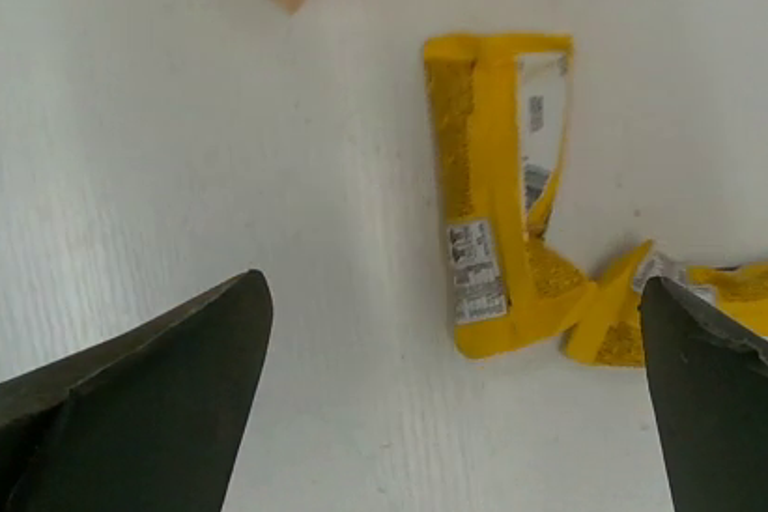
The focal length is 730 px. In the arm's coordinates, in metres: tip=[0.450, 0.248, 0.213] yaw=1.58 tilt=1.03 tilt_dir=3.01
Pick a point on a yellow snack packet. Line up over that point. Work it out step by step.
Yellow snack packet: at (497, 90)
Going straight down, the gripper lands at: (378, 299)
Gap right in the image ≈ 0.044 m
Gap up in the image ≈ 0.086 m
Image right, in the arm's axes = (cos(yaw), sin(yaw)) = (cos(1.58), sin(1.58)) = (-0.009, 1.000)
Image up, in the arm's axes = (-sin(yaw), cos(yaw)) = (-1.000, -0.009)
Move = gap right * image right + gap up * image up = 0.044 * (-0.009, 1.000) + 0.086 * (-1.000, -0.009) = (-0.086, 0.043) m
Target = tip + move = (0.450, 0.248) + (-0.086, 0.043) = (0.364, 0.291) m
Distance to move = sqrt((-0.086)^2 + 0.043^2) = 0.096 m
Lined up before moving (within 0.02 m)? 0.096 >= 0.02, so no
